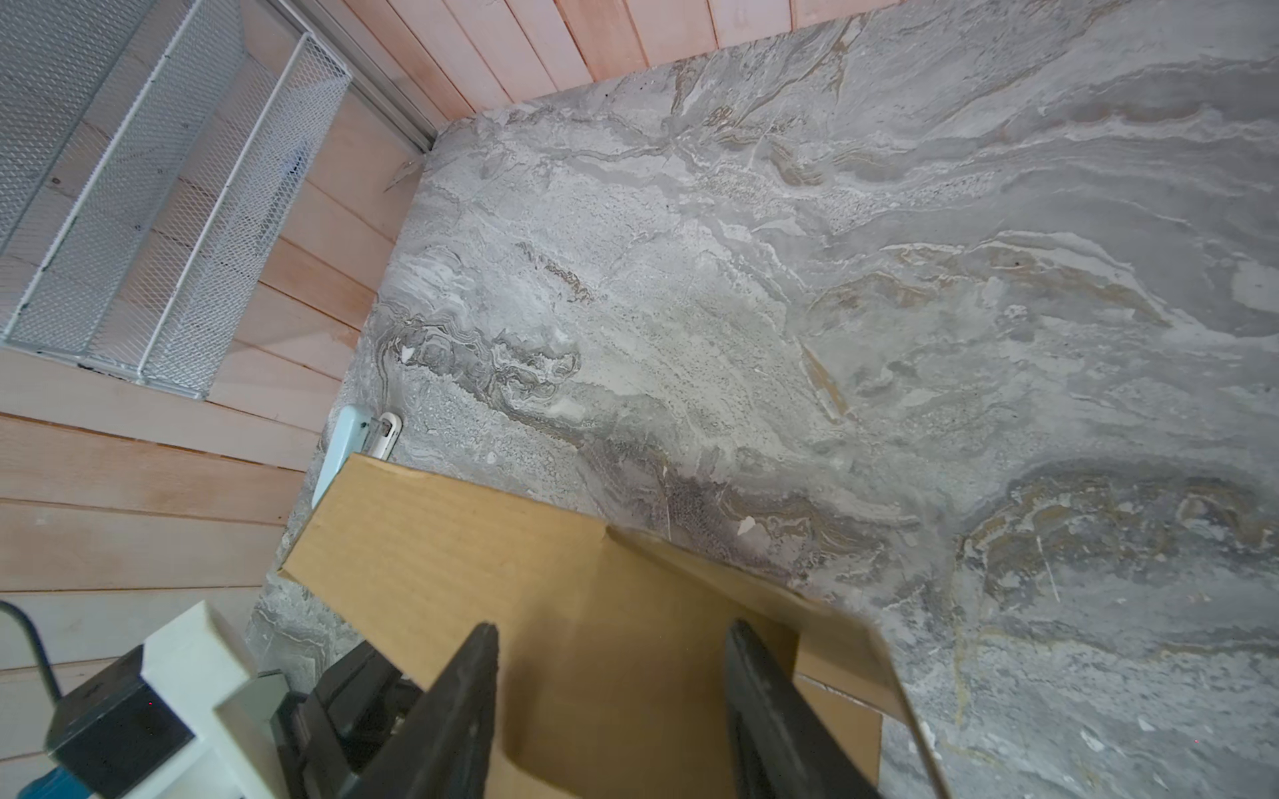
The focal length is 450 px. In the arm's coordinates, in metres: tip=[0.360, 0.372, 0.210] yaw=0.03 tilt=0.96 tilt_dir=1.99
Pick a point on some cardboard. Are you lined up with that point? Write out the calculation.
Cardboard: at (424, 553)
Where the gripper would land, going straight down: (617, 648)
Gap right in the image ≈ -0.069 m
Gap up in the image ≈ 0.020 m
Image right, in the arm's axes = (cos(yaw), sin(yaw)) = (cos(0.03), sin(0.03)) = (1.000, 0.030)
Image up, in the arm's axes = (-sin(yaw), cos(yaw)) = (-0.030, 1.000)
Move = gap right * image right + gap up * image up = -0.069 * (1.000, 0.030) + 0.020 * (-0.030, 1.000) = (-0.070, 0.018) m
Target = tip + move = (0.360, 0.372) + (-0.070, 0.018) = (0.290, 0.390) m
Length of the move = sqrt((-0.070)^2 + 0.018^2) = 0.072 m
Lined up (within 0.02 m)? 0.072 >= 0.02, so no
